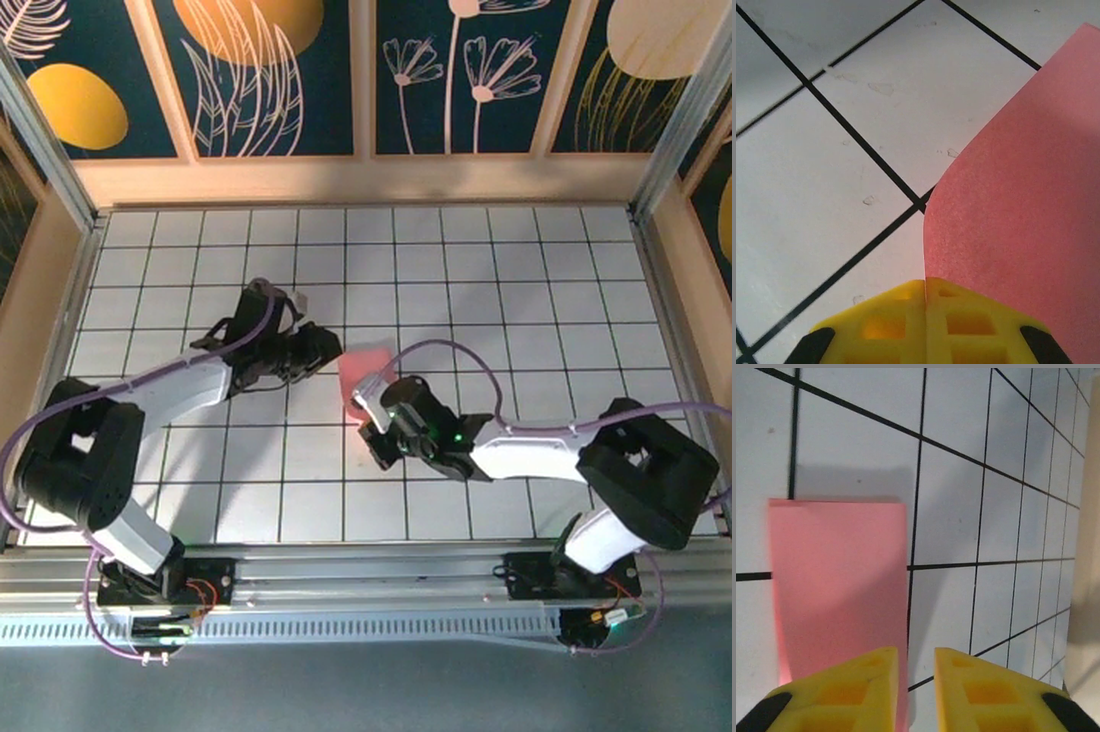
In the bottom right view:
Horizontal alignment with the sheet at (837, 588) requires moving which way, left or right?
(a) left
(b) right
(a) left
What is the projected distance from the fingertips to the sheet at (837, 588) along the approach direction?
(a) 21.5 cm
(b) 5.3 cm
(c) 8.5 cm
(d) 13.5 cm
(c) 8.5 cm
